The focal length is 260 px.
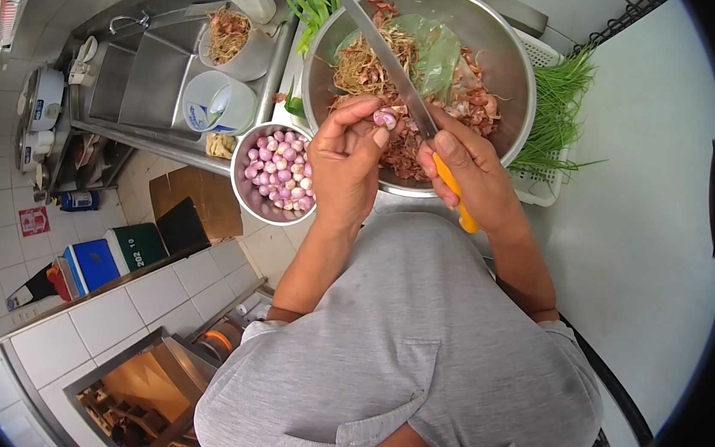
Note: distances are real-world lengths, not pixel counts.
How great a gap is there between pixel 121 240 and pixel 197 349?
111.4 centimetres

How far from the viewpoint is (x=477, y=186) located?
0.207 m

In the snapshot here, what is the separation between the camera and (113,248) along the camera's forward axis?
1.205 m

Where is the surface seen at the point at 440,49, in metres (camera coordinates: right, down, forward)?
(0.125, -0.239, 0.295)

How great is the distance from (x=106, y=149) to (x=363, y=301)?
2256 millimetres

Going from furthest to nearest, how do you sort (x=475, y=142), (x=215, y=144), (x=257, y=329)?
(x=215, y=144) > (x=257, y=329) > (x=475, y=142)

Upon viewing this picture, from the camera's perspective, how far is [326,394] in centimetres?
18.7

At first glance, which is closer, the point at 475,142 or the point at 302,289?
the point at 475,142

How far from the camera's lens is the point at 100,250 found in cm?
115.4

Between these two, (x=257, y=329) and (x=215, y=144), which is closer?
(x=257, y=329)

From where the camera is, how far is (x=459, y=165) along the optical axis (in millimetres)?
205

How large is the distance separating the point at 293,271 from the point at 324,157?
17.7cm

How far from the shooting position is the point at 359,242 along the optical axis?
412 mm

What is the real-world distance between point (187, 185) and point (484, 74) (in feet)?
5.989

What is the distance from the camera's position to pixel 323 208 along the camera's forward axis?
0.276m

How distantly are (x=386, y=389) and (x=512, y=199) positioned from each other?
0.198m

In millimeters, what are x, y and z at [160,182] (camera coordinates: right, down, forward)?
(-1485, -280, 1561)

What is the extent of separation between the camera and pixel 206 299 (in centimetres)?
110.2

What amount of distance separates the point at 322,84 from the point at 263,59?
263 mm

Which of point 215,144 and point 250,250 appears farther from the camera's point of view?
point 250,250

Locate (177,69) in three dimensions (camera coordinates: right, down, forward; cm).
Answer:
(-87.1, -74.3, 88.8)

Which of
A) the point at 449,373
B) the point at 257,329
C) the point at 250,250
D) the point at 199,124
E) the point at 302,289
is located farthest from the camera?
the point at 250,250

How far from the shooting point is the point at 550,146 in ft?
1.436
